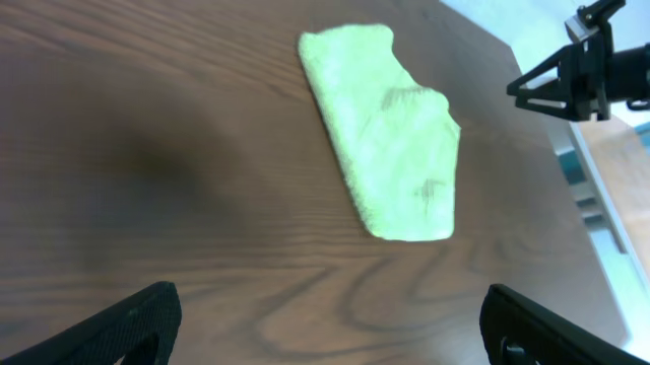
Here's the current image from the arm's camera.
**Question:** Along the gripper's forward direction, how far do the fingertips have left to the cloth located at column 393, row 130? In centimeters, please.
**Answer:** about 36.2 cm

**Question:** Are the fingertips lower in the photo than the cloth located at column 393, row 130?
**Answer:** yes

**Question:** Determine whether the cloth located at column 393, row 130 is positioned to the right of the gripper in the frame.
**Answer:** yes

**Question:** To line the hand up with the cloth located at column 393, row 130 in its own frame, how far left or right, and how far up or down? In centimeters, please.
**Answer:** right by 8.9 cm and down by 6.0 cm

